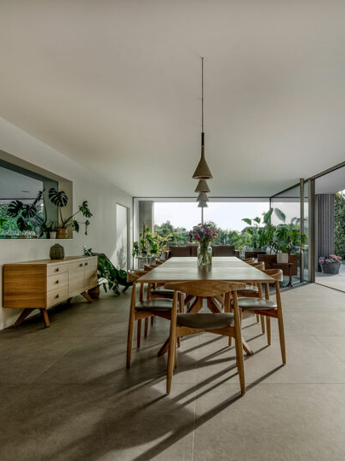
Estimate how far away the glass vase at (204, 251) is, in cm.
331.8
